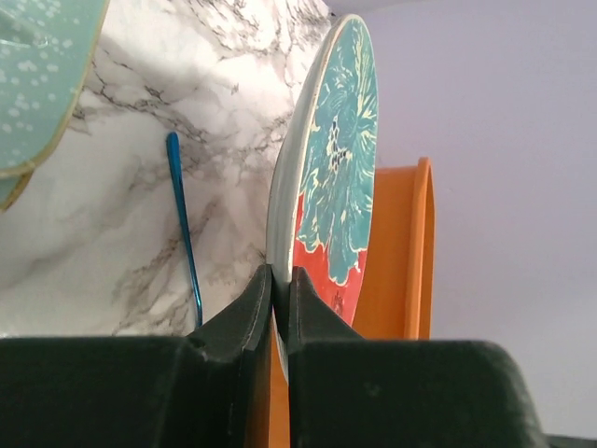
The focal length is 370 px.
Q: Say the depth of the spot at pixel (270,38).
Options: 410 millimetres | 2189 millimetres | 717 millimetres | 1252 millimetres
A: 410 millimetres
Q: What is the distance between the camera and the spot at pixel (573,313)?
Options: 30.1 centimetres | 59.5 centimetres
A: 59.5 centimetres
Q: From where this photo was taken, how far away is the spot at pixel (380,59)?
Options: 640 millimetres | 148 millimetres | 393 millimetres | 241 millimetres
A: 640 millimetres
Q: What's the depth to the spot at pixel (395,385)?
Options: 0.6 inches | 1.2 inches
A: 1.2 inches
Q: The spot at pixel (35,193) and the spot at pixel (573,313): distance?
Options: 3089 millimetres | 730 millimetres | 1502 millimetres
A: 730 millimetres
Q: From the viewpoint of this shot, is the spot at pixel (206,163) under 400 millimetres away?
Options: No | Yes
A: Yes
